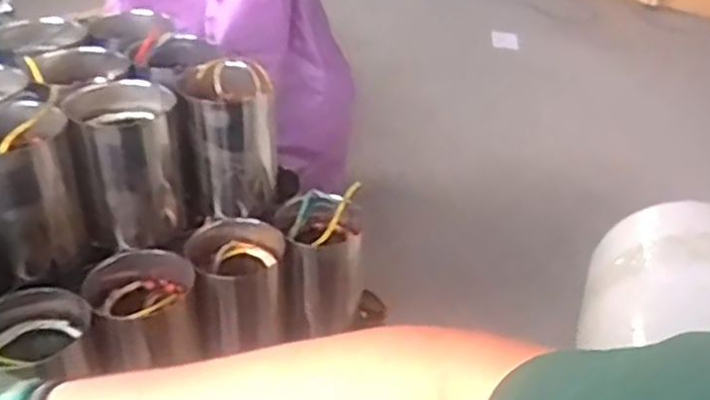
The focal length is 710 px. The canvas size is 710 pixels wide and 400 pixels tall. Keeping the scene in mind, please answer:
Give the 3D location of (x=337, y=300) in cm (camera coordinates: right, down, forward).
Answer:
(-1.8, 10.8, 77.4)

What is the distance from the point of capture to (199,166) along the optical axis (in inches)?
28.04

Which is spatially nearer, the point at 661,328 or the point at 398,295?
the point at 661,328

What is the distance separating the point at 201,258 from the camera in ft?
2.42

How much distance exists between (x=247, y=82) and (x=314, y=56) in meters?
0.48

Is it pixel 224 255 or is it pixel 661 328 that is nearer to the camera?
pixel 224 255

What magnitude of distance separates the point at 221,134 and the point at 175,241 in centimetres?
11.7

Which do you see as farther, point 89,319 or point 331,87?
point 331,87

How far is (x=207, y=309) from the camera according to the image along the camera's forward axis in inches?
26.88

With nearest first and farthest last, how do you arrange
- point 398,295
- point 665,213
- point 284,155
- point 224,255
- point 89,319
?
point 89,319 → point 224,255 → point 665,213 → point 284,155 → point 398,295

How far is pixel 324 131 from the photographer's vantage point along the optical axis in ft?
4.04

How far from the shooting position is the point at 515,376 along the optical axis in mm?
353

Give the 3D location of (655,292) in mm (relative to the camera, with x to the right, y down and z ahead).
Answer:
(458, 142, 1056)

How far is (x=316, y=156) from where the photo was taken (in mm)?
1240

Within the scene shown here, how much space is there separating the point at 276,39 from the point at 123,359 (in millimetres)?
609

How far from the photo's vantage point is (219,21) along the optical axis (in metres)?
1.06

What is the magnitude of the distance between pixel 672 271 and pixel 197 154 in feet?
2.29

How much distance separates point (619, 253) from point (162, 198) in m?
0.76

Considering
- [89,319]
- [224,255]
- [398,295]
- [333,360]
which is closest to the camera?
[333,360]

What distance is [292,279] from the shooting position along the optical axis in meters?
0.73

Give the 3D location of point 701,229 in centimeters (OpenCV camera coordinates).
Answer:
(53.0, 4.6, 105.1)

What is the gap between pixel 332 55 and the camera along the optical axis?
123.5 cm

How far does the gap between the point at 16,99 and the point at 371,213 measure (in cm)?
172.5
